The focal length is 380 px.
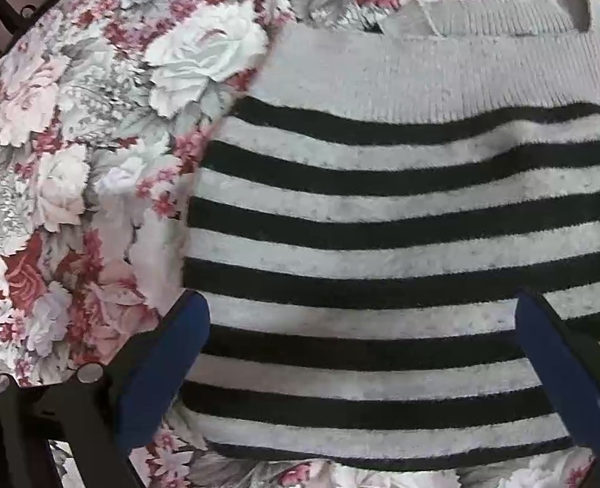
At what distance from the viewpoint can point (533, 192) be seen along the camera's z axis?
6.20 inches

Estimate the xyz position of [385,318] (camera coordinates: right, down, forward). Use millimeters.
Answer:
(40, 37, 176)

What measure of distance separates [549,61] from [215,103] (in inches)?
8.56

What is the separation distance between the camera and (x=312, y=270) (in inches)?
7.48

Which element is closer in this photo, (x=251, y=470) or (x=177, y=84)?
(x=251, y=470)

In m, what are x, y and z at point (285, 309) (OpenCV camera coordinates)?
(-0.008, 0.034, 0.191)

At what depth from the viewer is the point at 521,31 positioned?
17.4 centimetres

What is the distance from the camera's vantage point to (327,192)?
194 mm

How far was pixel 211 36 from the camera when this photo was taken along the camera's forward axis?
25.3 centimetres

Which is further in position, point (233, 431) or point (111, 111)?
point (111, 111)

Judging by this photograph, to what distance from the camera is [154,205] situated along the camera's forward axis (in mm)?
235

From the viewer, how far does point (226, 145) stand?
0.211 metres

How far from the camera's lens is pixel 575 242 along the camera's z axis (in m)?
0.145

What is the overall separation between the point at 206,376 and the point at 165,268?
0.070 metres

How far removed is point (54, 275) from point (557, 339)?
0.310 metres

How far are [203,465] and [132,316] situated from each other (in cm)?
10.2

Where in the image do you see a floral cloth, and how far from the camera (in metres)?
(61,169), 0.266 metres
